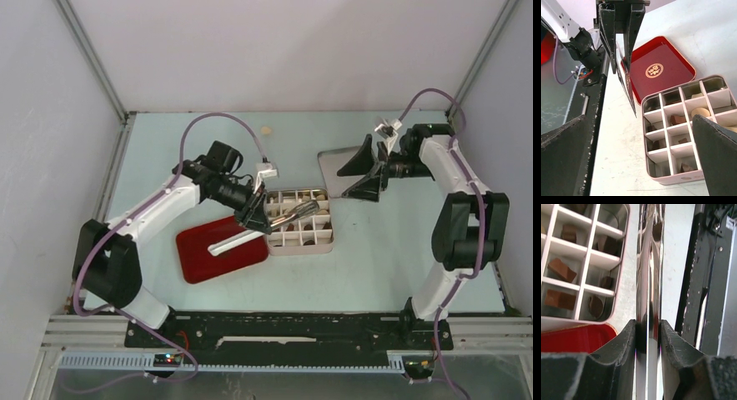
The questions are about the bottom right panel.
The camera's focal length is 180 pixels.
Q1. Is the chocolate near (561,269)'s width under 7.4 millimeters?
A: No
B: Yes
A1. A

